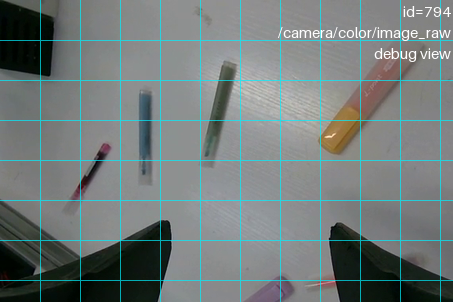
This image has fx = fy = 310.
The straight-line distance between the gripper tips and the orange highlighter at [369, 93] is 19.4 cm.
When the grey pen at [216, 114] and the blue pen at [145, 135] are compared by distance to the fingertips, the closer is the grey pen.
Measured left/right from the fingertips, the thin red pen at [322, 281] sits 7.1 cm right.
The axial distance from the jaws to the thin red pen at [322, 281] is 5.8 cm.
